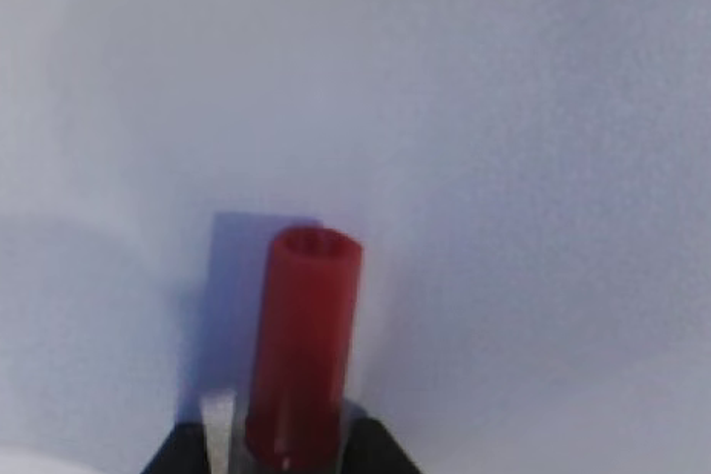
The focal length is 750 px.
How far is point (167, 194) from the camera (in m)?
0.098
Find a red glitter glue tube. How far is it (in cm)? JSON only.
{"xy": [313, 261], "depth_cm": 9.3}
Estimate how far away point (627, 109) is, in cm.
9.6
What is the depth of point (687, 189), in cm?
10.2
